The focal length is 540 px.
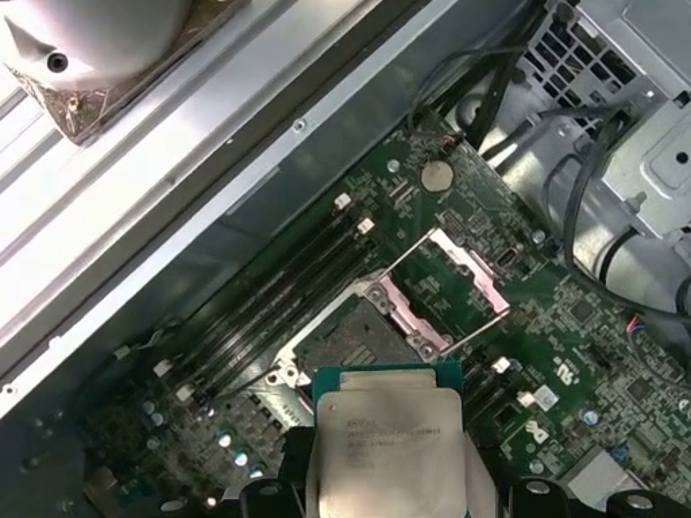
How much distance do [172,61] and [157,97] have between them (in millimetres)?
27

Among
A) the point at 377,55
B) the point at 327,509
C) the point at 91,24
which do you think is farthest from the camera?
the point at 91,24

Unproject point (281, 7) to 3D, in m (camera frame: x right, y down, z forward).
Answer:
(-0.044, -0.175, 0.367)

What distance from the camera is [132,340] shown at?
0.308 meters

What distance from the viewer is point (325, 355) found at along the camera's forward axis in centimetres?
33.1

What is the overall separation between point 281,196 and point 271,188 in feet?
0.079

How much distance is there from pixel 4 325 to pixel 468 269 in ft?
1.023

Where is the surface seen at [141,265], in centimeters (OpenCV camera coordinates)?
(-7.2, 0.2, 19.0)

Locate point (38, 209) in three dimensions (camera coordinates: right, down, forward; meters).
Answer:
(-0.211, -0.034, 0.371)

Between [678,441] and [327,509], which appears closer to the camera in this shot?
[327,509]

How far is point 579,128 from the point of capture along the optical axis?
338 mm

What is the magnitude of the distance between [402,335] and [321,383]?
17.1cm

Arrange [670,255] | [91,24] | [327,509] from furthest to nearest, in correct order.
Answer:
[670,255], [91,24], [327,509]

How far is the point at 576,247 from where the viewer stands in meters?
0.342

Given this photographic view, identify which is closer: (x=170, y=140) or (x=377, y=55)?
(x=377, y=55)

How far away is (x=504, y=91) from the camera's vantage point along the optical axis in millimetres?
341

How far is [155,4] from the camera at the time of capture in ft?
1.079

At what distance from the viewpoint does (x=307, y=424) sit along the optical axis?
1.078 ft

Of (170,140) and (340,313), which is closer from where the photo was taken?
(340,313)

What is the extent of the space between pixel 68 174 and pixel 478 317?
29.2cm

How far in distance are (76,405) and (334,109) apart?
222 mm

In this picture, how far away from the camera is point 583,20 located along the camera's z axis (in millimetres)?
259

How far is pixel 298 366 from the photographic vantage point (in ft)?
1.086
